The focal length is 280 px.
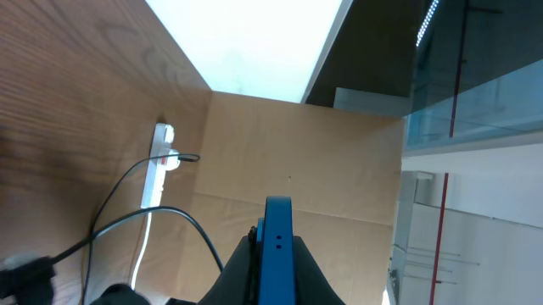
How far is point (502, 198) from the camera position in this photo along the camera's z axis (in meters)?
2.404

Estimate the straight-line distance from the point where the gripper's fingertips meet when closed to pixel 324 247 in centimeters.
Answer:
98.9

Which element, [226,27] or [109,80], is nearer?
[109,80]

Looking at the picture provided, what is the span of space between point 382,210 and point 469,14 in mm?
2573

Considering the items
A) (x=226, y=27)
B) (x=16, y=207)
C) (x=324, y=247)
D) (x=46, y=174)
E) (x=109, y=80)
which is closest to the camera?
(x=16, y=207)

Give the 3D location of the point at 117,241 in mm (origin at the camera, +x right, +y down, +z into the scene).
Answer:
(-322, 183, 563)

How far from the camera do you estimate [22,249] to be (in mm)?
340

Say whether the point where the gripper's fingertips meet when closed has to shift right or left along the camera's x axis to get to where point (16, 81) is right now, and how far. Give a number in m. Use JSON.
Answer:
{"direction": "left", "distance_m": 0.278}

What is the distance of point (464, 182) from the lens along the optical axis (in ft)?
8.695

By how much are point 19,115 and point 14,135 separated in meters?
0.023

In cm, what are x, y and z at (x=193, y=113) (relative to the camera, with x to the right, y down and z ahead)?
(-27.1, -13.1, 92.6)

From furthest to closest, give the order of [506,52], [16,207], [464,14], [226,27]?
[464,14] → [506,52] → [226,27] → [16,207]

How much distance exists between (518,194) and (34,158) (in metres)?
3.153

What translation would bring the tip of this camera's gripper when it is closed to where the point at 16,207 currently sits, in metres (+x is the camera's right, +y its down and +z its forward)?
(-0.301, 0.030, 0.225)

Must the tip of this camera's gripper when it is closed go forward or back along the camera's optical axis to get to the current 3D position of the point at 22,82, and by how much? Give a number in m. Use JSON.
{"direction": "forward", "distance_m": 0.208}

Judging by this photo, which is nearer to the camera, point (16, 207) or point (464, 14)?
point (16, 207)

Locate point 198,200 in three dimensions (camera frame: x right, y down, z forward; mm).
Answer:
(-291, 183, 1063)

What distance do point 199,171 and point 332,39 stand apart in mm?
719

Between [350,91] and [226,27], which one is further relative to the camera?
[350,91]

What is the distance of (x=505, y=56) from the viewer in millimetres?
2348

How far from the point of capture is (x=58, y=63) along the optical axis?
346mm

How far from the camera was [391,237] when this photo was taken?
100.0cm

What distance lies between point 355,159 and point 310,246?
36.2cm

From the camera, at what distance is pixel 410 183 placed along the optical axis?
10.224 feet

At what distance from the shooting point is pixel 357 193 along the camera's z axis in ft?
3.351

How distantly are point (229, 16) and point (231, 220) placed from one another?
0.734 m

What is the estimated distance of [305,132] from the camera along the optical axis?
1.056m
